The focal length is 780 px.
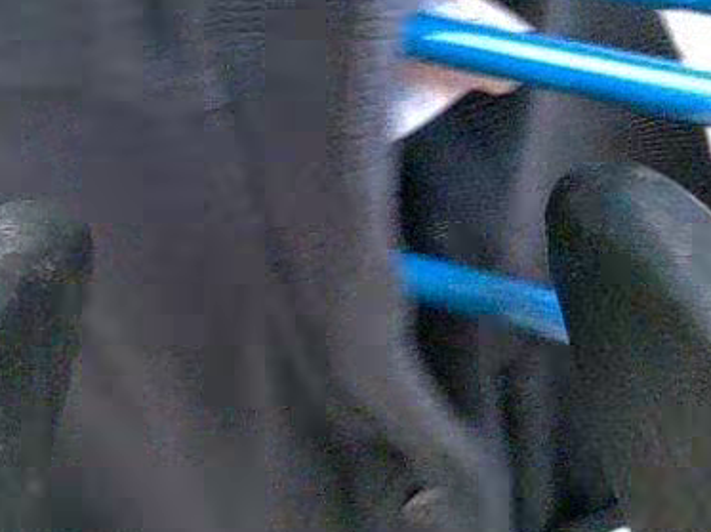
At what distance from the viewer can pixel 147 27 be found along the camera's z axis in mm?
92

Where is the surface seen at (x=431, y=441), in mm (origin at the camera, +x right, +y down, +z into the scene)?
(11, 26, 122)

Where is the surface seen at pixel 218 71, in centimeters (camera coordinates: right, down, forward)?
(-1.7, -2.4, 9.2)

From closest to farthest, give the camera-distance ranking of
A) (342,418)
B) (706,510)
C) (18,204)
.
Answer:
(706,510), (18,204), (342,418)

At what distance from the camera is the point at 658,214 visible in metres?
0.083

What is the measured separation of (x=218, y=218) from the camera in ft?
0.356

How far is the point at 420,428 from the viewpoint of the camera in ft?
0.392

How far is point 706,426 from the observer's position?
7.1 cm

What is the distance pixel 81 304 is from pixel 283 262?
28 mm

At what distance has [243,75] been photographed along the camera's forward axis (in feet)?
0.301

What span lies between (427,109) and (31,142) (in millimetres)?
60

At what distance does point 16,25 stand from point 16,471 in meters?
0.062

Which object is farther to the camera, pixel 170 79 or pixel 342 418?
pixel 342 418

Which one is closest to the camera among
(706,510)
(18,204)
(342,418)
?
(706,510)

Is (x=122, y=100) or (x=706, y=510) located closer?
(x=706, y=510)

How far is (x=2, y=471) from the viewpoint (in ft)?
0.231

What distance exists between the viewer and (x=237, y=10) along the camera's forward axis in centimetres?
8.7

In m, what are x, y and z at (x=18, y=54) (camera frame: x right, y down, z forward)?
(-0.048, -0.030, 0.105)

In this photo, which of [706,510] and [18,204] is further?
[18,204]

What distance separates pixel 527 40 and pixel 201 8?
0.043 meters

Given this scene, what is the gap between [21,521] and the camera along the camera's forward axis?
7.6 centimetres

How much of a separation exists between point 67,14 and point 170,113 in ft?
0.064
